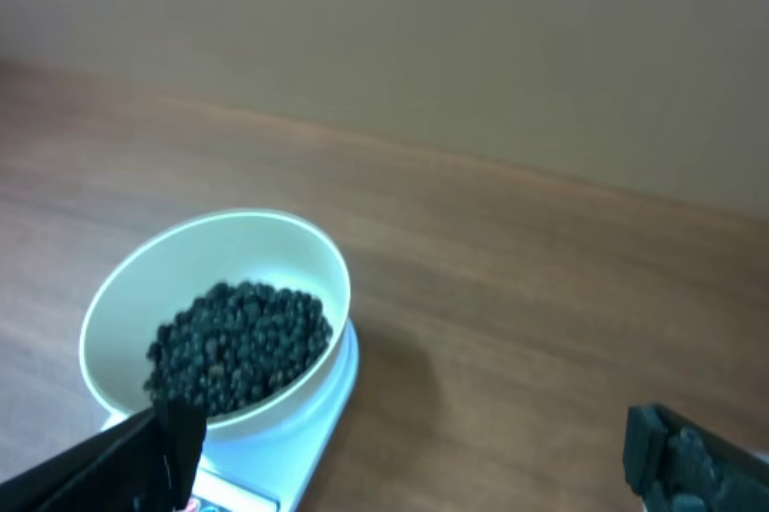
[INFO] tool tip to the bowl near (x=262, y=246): 29.3 centimeters.
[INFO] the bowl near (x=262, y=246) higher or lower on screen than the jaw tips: Higher.
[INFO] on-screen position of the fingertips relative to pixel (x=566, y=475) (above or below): Above.
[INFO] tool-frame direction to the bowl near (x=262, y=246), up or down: Down.
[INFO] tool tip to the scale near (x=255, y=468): 25.6 centimeters.
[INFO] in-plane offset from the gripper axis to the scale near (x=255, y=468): Left: 10.6 centimeters, down: 18.3 centimeters.
